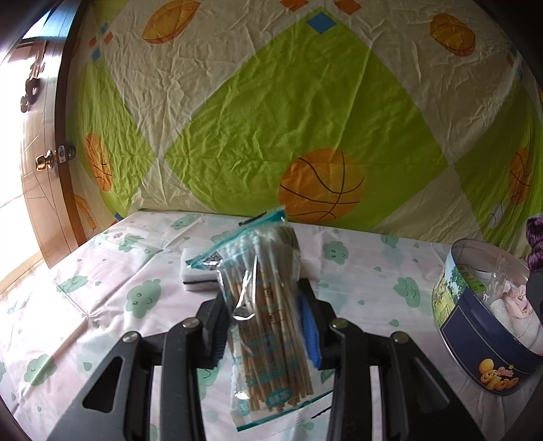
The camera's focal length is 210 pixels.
Depth to the cloud-print tablecloth at [102, 305], please. In mm, please. Leave out the unit. -> 193
What is the depth value of the white sponge at [199, 275] in mm? Leave out the unit. -> 233
In this picture, how far from the camera is the point at [206, 361] in mm? Leave out the unit. -> 67
Distance, the white sponge at [199, 275] to the cloud-print tablecloth at [102, 305] in mm? Leave out the unit. -> 144
Estimate the camera's range to the point at [371, 210]. In mm, please. Leave out the unit. -> 352
